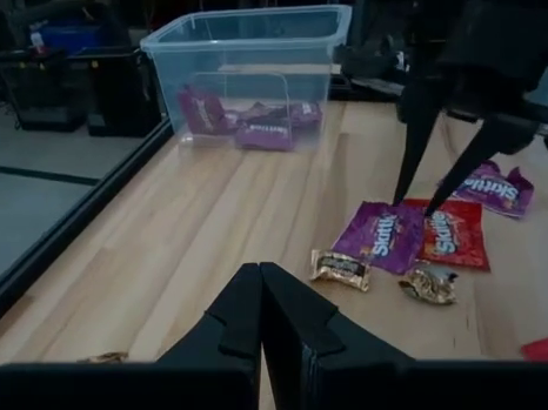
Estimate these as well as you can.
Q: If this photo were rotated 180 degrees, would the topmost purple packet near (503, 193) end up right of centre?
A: no
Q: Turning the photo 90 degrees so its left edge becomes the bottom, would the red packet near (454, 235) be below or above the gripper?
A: above
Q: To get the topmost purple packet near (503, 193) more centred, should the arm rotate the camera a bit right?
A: yes
